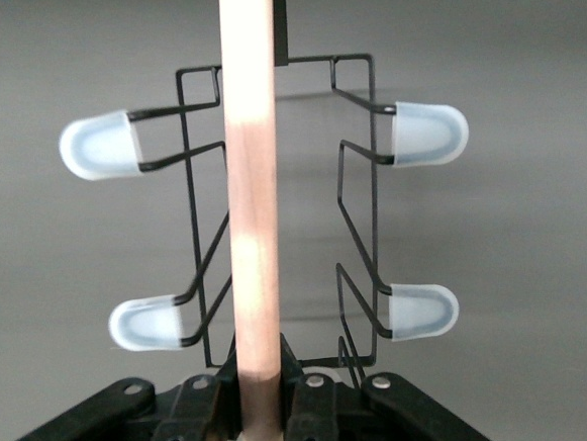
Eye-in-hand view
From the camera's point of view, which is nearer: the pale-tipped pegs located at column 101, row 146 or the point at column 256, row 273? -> The point at column 256, row 273.
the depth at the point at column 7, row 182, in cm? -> 41.5cm.
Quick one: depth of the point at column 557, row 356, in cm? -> 43.9cm.
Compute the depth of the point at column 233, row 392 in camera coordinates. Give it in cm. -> 12.8cm.
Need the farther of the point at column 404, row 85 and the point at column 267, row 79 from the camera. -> The point at column 404, row 85.
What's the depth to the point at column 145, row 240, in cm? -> 42.4cm.
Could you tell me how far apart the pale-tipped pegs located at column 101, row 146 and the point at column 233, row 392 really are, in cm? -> 9.5cm.
